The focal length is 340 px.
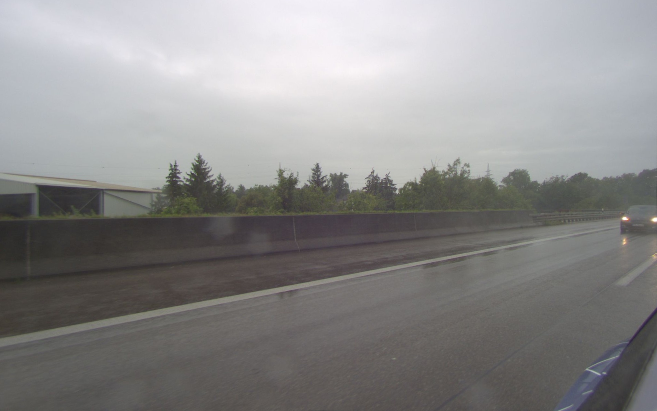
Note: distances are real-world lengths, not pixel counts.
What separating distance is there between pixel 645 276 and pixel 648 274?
346 mm

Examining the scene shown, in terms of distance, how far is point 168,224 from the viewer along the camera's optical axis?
28.3ft

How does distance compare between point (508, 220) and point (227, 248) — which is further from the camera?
point (508, 220)

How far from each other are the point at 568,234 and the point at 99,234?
20127mm

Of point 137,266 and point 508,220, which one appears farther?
point 508,220

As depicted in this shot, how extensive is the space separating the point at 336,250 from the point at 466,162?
38.1 m

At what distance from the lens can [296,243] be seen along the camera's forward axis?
1094 cm

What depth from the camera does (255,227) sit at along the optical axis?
1016cm

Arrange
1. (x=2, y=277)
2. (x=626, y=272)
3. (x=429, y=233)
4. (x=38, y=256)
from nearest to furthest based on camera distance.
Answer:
(x=2, y=277) → (x=38, y=256) → (x=626, y=272) → (x=429, y=233)

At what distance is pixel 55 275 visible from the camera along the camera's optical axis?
22.7 ft

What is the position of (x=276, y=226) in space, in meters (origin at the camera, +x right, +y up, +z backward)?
(-1.50, -0.77, -10.64)

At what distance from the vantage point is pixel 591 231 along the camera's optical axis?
19.8 meters

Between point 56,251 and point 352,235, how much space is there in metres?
8.62

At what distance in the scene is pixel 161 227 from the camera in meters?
8.52

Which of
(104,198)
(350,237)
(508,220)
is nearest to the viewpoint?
(350,237)

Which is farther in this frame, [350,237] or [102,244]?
[350,237]

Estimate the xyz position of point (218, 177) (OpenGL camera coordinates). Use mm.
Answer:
(-14696, 3184, -47120)

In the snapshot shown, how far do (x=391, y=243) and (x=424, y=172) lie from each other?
22146 mm

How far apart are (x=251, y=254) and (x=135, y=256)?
9.69ft

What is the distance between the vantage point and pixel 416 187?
3325 centimetres

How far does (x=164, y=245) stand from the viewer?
333 inches

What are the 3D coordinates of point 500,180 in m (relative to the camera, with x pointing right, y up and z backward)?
(17.55, 2.02, -33.81)

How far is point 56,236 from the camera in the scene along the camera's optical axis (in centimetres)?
713
